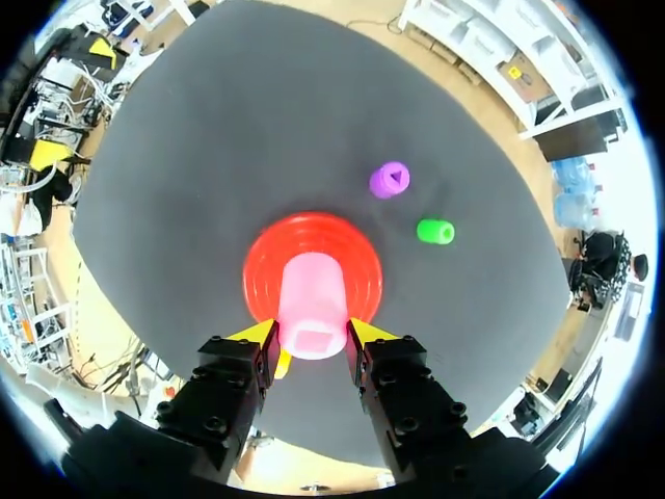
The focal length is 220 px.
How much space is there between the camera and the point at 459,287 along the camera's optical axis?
27.3cm

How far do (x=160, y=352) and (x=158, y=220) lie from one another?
9.61 inches

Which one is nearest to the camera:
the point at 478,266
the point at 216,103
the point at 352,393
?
the point at 216,103

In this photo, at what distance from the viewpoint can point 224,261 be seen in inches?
10.65

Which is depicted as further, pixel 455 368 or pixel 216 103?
pixel 455 368

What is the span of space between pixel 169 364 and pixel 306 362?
26.5 cm

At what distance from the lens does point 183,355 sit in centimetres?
28.7

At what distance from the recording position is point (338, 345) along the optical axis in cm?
9.7

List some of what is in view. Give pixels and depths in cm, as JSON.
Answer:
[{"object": "pink cylinder", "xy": [313, 304], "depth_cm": 10.1}]

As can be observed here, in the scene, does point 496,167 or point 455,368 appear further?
point 455,368

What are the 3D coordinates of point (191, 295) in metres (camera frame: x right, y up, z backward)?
(-0.187, -0.078, -0.276)

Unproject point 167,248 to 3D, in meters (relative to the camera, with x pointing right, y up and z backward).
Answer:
(-0.225, -0.009, -0.269)

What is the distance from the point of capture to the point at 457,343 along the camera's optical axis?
28.3 cm

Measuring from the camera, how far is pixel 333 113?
25.0 cm

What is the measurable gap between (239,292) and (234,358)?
22.9 cm

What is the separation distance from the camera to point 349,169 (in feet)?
0.85

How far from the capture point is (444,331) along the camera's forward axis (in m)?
0.28

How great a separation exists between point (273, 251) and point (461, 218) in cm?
25.7
